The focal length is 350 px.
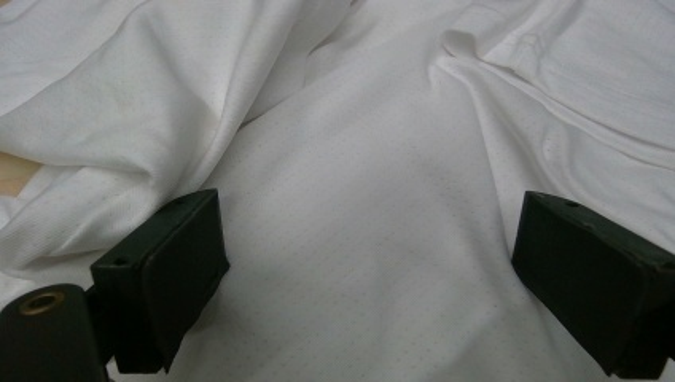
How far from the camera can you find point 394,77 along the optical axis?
14.0 cm

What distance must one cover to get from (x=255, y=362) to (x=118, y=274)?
0.052 metres

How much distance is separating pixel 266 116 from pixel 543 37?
12.7 cm

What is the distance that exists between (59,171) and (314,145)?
0.087m

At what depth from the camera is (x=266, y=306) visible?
0.315 feet

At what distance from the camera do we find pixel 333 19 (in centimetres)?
15.3

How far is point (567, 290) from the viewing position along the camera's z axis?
0.076m

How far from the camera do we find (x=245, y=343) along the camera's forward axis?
0.297 feet

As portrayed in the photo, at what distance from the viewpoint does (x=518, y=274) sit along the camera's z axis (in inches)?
3.56

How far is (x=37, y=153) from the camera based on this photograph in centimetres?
11.4

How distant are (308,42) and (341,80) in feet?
0.083

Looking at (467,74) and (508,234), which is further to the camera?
(467,74)

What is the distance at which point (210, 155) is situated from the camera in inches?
4.52

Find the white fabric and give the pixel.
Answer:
(366,239)

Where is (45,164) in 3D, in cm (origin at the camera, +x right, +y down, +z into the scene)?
(-9.9, -0.9, 11.7)

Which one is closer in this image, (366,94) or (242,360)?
(242,360)

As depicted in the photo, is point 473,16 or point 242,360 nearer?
point 242,360

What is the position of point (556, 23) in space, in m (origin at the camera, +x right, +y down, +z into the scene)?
(0.100, -0.076, 0.156)
